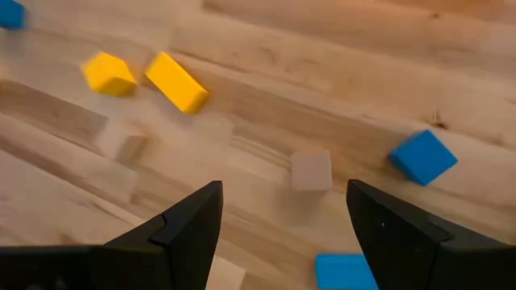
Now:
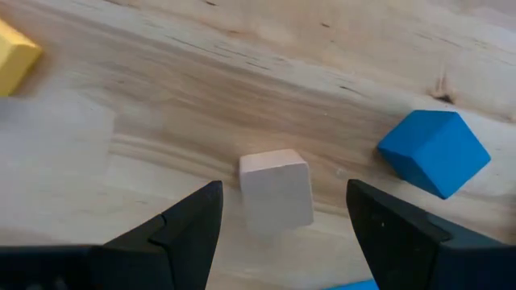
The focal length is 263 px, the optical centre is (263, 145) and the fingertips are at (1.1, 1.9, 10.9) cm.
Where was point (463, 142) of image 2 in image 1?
[435, 149]
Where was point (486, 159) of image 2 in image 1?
[453, 161]
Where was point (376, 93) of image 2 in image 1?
[387, 119]
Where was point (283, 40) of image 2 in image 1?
[327, 88]
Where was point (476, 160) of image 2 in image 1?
[445, 162]
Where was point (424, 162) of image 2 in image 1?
[411, 162]
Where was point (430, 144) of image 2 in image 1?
[414, 151]
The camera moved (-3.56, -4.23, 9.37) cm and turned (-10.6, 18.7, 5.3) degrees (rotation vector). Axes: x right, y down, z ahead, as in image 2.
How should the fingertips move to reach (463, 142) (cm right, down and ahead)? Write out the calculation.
In image 1: (435, 149)
Lens distortion: small
Without the rotation = (435, 149) rotated by (10.6, -18.7, -5.3) degrees = (330, 92)
Disparity in x = 330 - 463 = -133 px
Pixels from centre = 330 - 263 = 67 px
Depth = (focal length * move right - pixels from centre * move ahead) / disparity = (263 * (-3.56) - 67 * 9.37) / (-133) = (-936.28 - 627.79) / (-133) = -1564.07 / (-133) = 11.8 cm
Right of the camera = (x - centre x) * depth / focal length = (463 - 263) * 11.8 / 263 = 9.0 cm
Down from the camera = (y - centre y) * depth / focal length = (142 - 145) * 11.8 / 263 = -0.1 cm
Offset = (right, down, depth) - fingertips = (9.0, -0.1, 11.8) - (1.1, 1.9, 10.9) = (7.9, -2.0, 0.9) cm
Would closing now pinch that exact spot? no
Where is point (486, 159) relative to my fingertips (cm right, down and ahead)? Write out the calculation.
In image 1: (453, 161)
Lens distortion: small
Without the rotation = (453, 161) rotated by (10.6, -18.7, -5.3) degrees = (344, 102)
Disparity in x = 344 - 486 = -142 px
Pixels from centre = 344 - 263 = 81 px
Depth = (focal length * move right - pixels from centre * move ahead) / disparity = (263 * (-3.56) - 81 * 9.37) / (-142) = (-936.28 - 758.97) / (-142) = -1695.25 / (-142) = 11.9 cm
Right of the camera = (x - centre x) * depth / focal length = (486 - 263) * 11.9 / 263 = 10.1 cm
Down from the camera = (y - centre y) * depth / focal length = (159 - 145) * 11.9 / 263 = 0.6 cm
Offset = (right, down, depth) - fingertips = (10.1, 0.6, 11.9) - (1.1, 1.9, 10.9) = (9.0, -1.3, 1.0) cm
Would closing now pinch that exact spot? no
